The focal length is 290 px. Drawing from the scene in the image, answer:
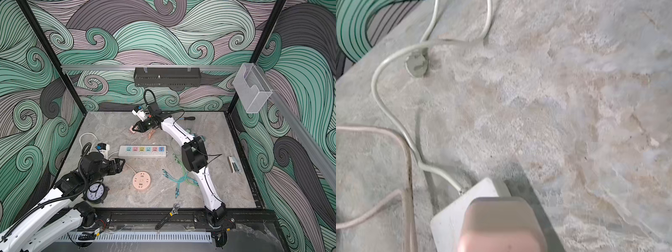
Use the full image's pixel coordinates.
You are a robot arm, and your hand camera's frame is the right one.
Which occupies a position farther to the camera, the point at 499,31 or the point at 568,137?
the point at 499,31

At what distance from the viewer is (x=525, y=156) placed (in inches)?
11.47

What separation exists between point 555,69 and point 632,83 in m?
0.079

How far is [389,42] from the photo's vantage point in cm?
47.6

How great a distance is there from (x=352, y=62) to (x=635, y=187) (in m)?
0.539

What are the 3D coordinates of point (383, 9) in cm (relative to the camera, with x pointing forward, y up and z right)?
(51.0, 19.7, -21.7)

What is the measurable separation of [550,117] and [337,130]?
0.349 m

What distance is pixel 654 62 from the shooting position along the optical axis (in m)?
0.267

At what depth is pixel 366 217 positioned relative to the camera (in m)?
0.352

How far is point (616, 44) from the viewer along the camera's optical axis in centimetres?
28.9

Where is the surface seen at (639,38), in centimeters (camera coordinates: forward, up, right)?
(28.1, 8.1, 13.3)

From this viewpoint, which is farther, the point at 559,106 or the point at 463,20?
the point at 463,20

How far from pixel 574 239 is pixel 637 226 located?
0.168 feet

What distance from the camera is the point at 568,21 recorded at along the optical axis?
326 mm

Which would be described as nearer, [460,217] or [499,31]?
[460,217]

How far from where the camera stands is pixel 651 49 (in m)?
0.272

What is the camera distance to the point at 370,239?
0.343m
